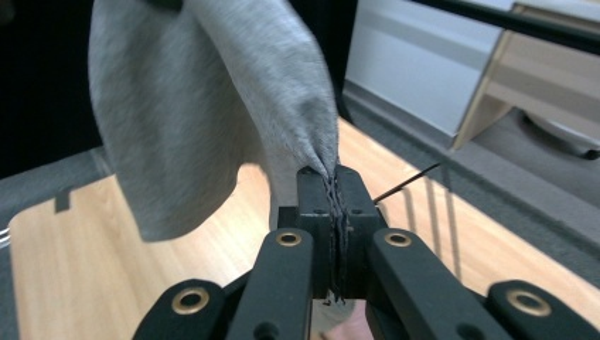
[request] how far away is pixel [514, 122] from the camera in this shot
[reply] 1.68 m
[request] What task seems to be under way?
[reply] The gripper seems to be lifting or moving a piece of fabric over a table.
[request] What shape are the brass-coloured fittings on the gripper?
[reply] They are round rings with dark centres.
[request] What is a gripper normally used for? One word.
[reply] Grasping
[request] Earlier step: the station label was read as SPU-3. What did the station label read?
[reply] SPU-3
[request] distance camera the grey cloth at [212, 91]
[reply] 0.14 m
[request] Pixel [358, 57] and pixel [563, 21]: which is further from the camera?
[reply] Pixel [358, 57]
